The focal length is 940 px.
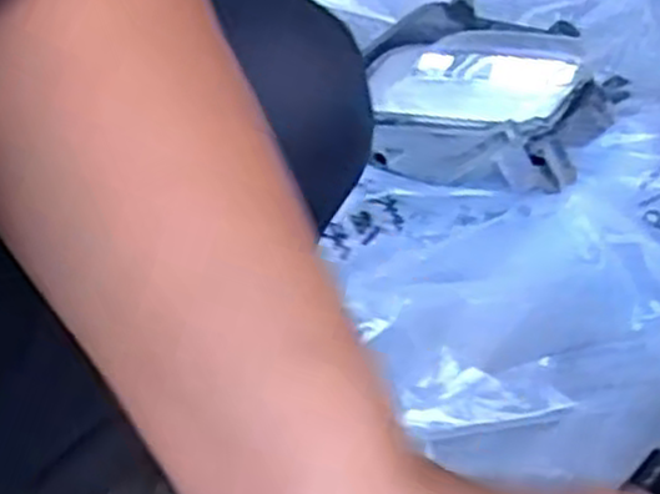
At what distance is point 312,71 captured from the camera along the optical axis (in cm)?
42.8

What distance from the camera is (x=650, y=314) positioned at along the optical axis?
79.4 cm

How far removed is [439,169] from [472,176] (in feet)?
0.103

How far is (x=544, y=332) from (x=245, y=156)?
1.912ft

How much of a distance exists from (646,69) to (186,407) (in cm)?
90.5

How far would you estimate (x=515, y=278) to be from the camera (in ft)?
2.758

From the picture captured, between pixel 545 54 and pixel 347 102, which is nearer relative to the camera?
pixel 347 102

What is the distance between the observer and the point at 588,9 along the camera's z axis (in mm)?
1095

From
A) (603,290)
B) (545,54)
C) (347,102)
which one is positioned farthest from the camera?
(545,54)

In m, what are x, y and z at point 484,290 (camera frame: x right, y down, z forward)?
(0.136, 0.038, 0.823)

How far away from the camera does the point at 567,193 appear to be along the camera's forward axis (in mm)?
882

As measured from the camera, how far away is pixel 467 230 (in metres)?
0.881

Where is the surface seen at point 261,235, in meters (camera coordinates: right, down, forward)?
(-0.019, -0.003, 0.258)

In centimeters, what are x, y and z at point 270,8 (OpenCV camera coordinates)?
(-2.7, -10.8, 43.1)

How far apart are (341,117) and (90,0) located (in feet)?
0.613

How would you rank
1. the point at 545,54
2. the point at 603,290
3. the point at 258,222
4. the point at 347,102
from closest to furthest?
the point at 258,222 → the point at 347,102 → the point at 603,290 → the point at 545,54

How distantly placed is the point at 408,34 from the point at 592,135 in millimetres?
210

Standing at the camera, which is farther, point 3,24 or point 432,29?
point 432,29

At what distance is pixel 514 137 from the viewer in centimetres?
87.0

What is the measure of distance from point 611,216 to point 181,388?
2.291ft

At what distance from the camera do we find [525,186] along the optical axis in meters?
0.884

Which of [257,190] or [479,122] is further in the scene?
[479,122]

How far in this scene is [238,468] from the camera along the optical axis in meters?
0.230
